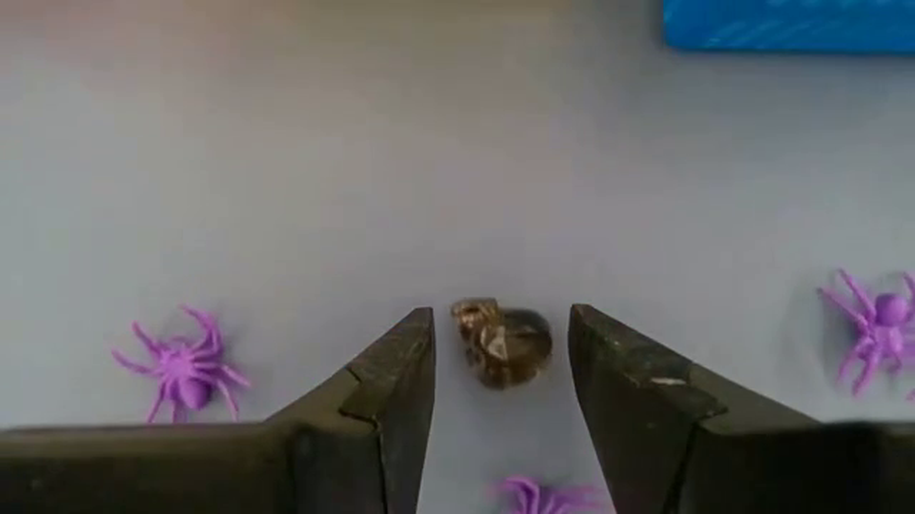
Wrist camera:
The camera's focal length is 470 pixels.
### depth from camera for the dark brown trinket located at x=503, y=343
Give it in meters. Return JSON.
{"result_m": 0.109}

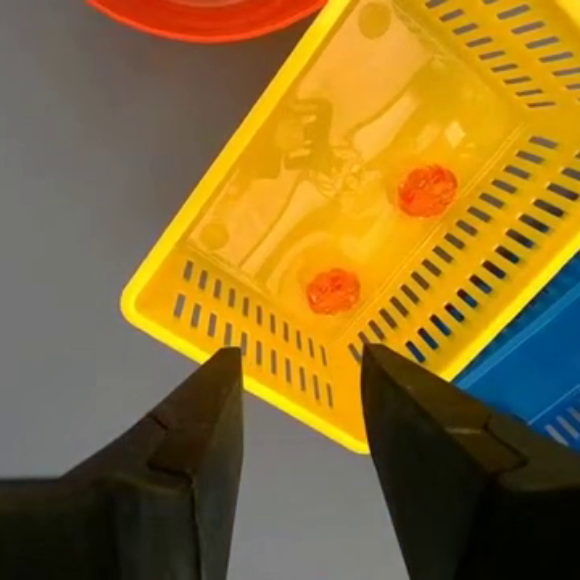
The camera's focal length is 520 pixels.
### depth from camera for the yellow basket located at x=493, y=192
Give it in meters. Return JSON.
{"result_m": 0.205}

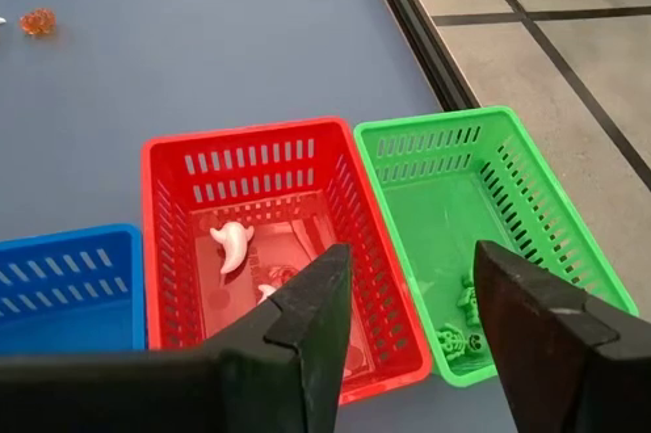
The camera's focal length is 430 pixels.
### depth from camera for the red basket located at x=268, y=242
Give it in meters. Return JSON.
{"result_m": 0.265}

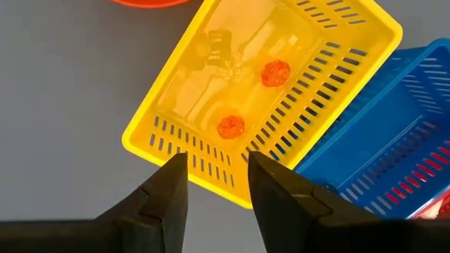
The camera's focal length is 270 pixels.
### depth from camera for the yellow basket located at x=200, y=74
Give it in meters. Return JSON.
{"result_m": 0.210}

